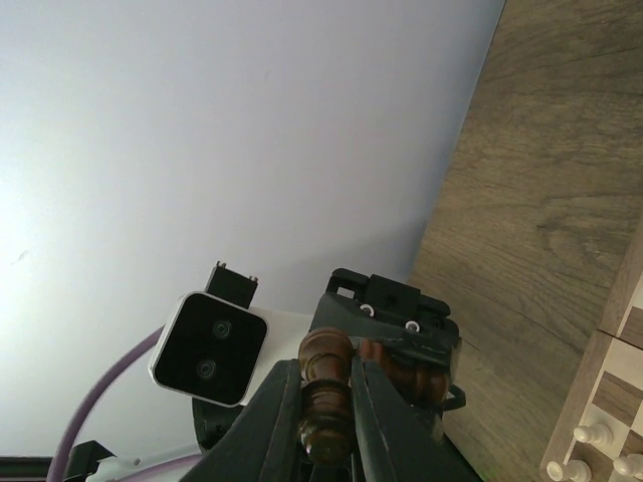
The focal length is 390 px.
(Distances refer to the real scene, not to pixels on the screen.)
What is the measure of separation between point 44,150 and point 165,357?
0.491m

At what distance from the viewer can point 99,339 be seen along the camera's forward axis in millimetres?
605

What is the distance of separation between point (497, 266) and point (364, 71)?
1.161ft

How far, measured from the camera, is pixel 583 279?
1.225ft

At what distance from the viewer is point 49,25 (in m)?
0.480

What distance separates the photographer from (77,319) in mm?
588

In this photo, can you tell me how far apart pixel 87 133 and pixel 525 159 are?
566mm

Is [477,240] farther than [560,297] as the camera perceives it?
Yes

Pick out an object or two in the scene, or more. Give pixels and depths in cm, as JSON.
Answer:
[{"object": "board", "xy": [614, 396], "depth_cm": 30.5}]

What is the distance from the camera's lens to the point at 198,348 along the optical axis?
6.73 inches

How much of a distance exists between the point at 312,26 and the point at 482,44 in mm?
294

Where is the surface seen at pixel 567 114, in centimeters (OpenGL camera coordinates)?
(27.4, 14.0, -43.0)

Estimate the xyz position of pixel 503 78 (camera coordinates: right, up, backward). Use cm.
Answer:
(25.4, 22.4, -53.6)

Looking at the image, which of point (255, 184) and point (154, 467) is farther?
point (255, 184)

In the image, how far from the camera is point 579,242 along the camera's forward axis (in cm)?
38.6

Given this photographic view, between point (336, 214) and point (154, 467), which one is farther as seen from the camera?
point (336, 214)

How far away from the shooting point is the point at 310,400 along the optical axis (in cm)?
8.3

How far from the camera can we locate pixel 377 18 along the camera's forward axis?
59.1cm
